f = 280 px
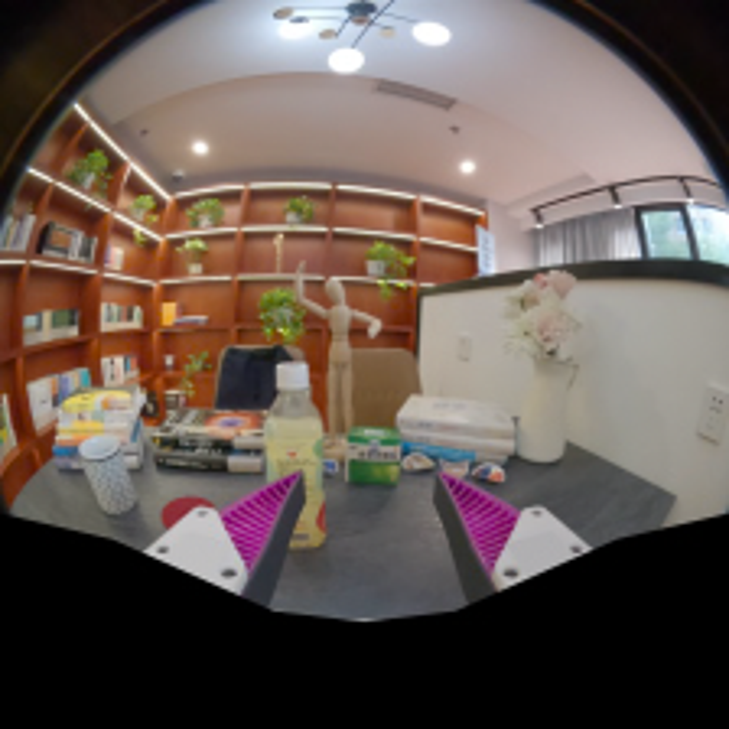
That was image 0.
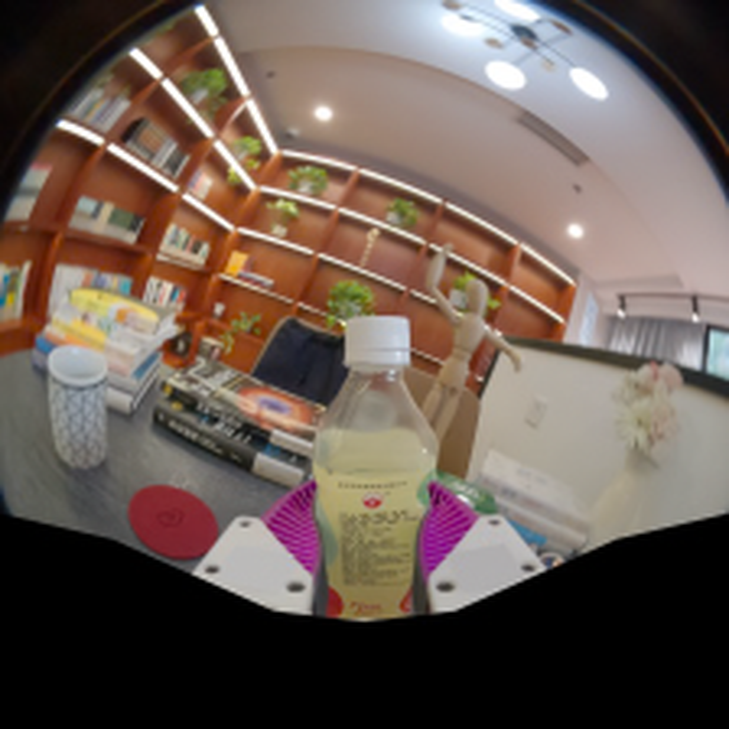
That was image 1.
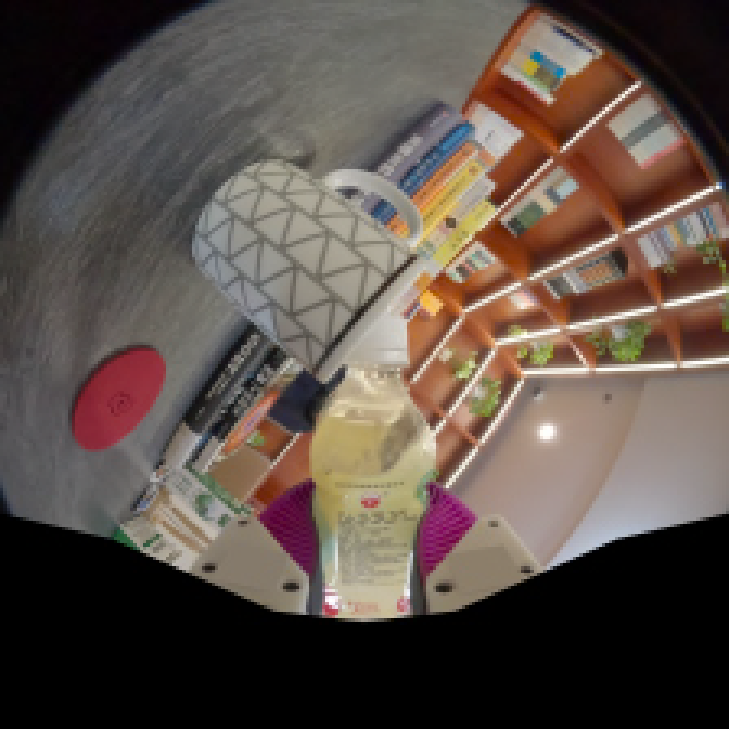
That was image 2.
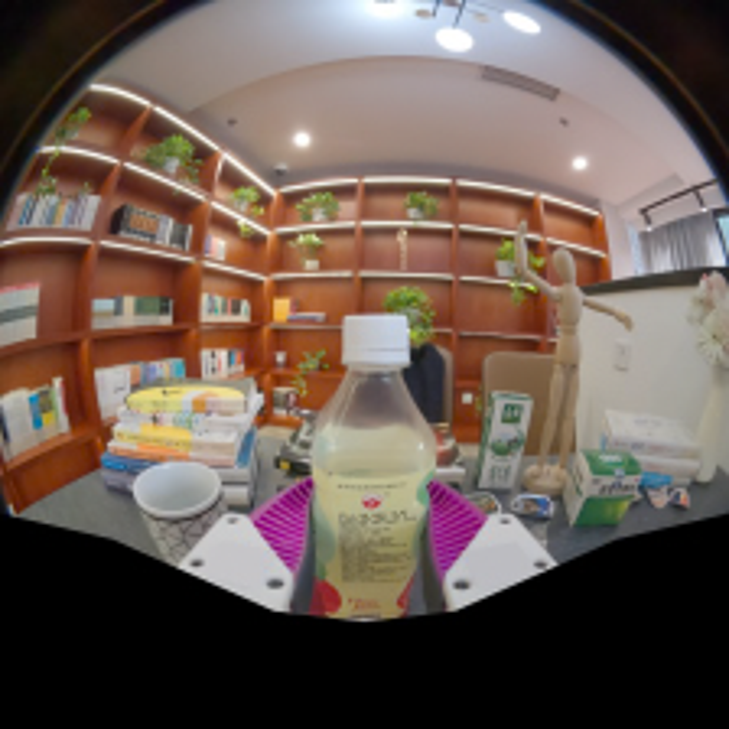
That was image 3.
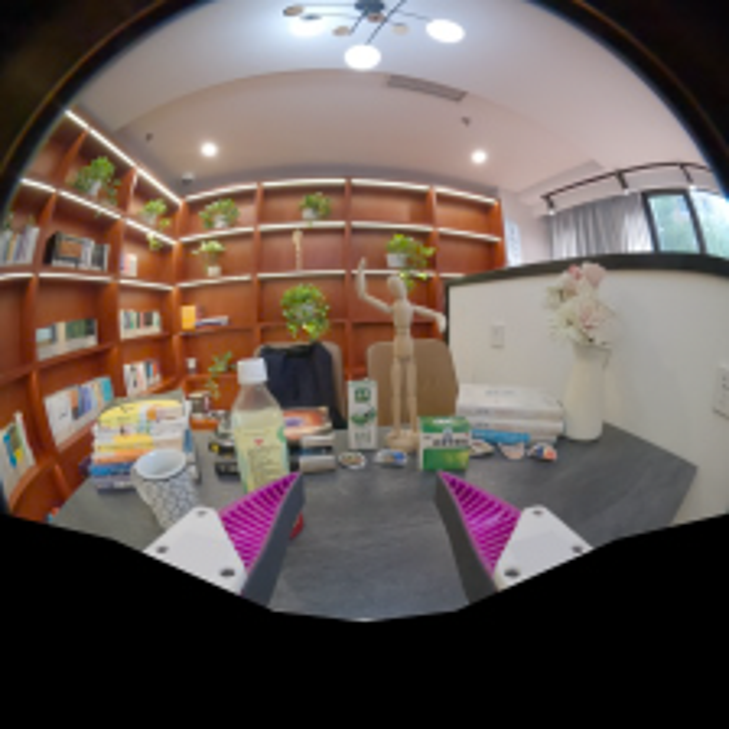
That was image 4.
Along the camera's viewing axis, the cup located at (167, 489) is 0.25 m out.
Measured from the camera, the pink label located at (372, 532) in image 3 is 0.11 m away.
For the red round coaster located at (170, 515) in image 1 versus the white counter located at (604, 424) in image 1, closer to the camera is the red round coaster.
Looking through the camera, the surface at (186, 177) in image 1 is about 1.25 m away.
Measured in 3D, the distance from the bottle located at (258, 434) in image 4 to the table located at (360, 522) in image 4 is 0.18 m.
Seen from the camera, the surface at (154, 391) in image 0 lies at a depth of 2.15 m.
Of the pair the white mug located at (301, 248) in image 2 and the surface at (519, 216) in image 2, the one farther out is the surface at (519, 216) in image 2.
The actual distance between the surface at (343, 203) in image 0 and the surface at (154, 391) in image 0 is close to 2.56 m.
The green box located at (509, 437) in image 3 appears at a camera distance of 0.33 m.
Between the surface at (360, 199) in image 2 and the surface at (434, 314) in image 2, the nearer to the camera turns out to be the surface at (360, 199) in image 2.
